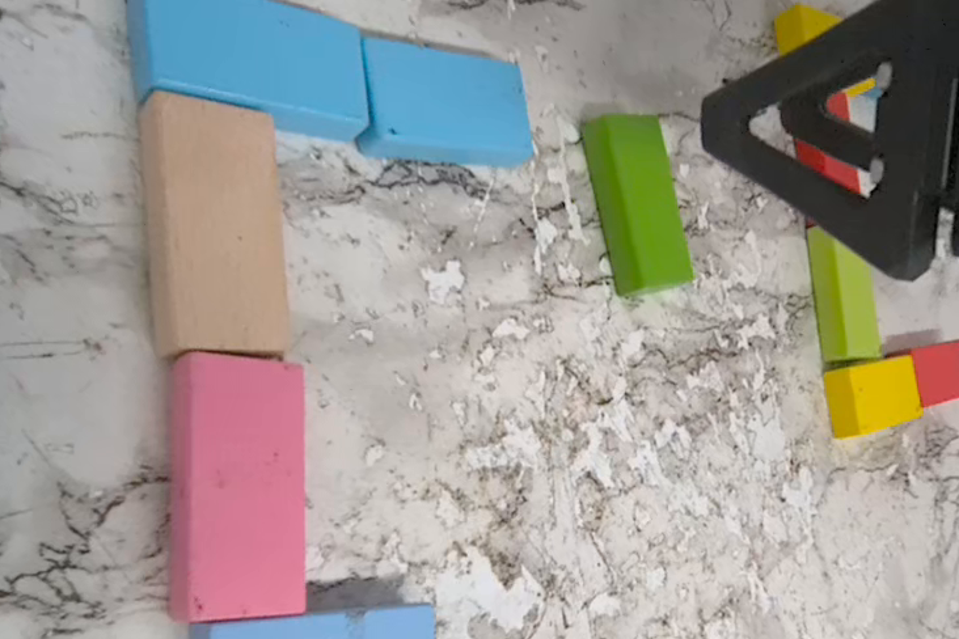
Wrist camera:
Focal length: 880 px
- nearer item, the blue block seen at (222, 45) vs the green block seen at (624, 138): blue block
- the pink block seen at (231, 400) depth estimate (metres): 0.21
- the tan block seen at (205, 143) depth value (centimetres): 22
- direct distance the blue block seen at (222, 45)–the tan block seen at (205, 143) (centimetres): 3
